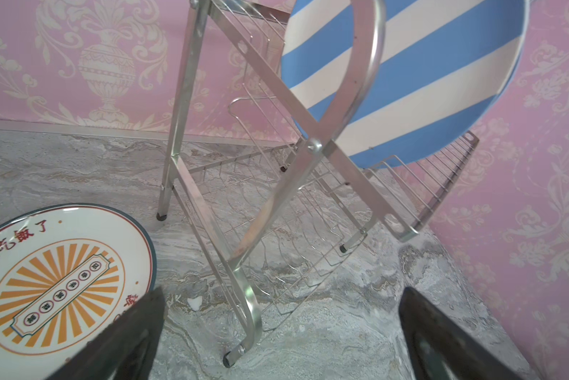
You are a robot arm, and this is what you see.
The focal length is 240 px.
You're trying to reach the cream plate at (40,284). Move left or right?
Left.
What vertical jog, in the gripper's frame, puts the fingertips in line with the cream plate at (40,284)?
Down by 165 millimeters.
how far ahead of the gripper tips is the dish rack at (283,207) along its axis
93 millimeters.
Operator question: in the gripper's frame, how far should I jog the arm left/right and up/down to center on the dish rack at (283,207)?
Right by 1 millimeter / down by 27 millimeters.
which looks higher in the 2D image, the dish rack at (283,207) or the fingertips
In the 2D image, the dish rack at (283,207) appears higher than the fingertips.
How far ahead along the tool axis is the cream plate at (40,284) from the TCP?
136 millimeters.
